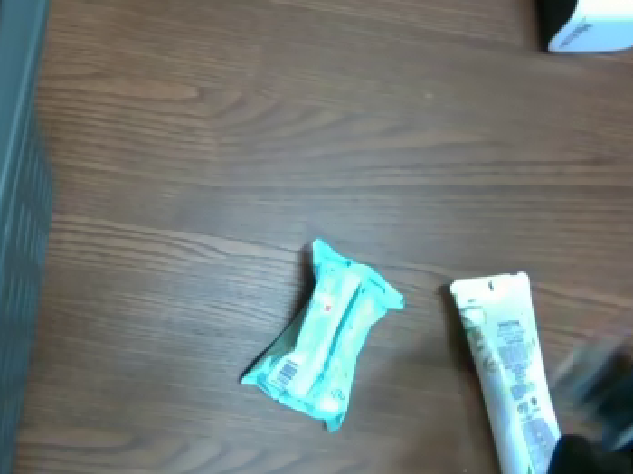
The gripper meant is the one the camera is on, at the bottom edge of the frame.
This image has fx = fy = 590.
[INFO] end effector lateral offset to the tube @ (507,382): right by 21.6 cm
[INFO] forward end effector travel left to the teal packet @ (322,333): 30.3 cm
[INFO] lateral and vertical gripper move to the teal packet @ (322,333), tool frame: right by 7.0 cm, down by 17.4 cm
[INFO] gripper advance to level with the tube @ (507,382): 29.6 cm
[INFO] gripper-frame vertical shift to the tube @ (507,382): down by 21.4 cm
